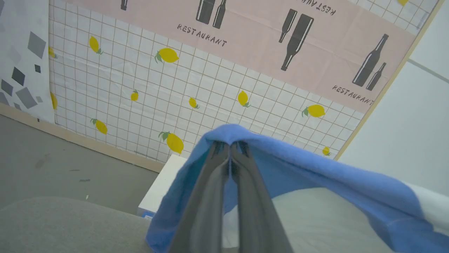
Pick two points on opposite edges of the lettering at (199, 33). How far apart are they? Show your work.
Actual size ≈ 17.5 cm
Edges: (177, 25), (225, 43)
Size in the image = √((225 − 177)² + (43 − 25)²) = 51 px
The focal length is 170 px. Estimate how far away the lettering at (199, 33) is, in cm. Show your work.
Depth = focal length × actual size / size in the image = 170 × 17.5 / 51 = 58.3 cm
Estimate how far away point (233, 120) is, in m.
0.716
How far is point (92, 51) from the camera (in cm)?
64.6
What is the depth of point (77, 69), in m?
0.679
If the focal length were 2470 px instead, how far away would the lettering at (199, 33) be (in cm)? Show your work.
Depth = focal length × actual size / size in the image = 2470 × 17.5 / 51 = 847.5 cm
